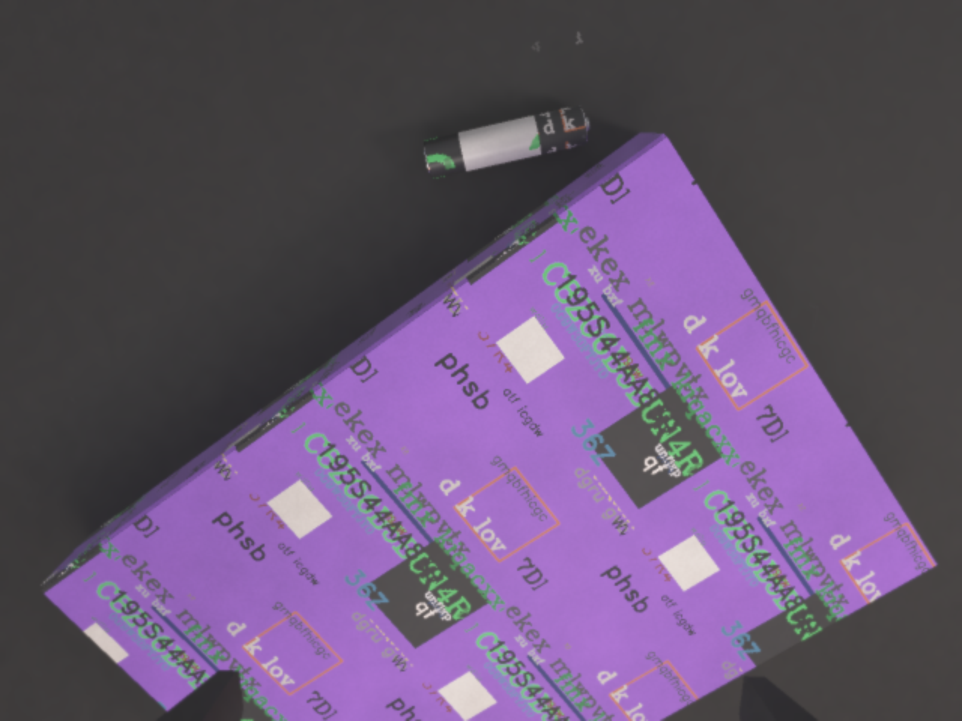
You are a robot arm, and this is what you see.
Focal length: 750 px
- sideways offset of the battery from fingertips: 4 mm to the right.
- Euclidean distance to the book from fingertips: 105 mm.
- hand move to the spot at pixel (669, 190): 44 mm to the right, 62 mm up, 103 mm forward.
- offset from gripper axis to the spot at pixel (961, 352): 144 mm to the right, 11 mm up.
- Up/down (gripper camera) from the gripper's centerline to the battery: Up.
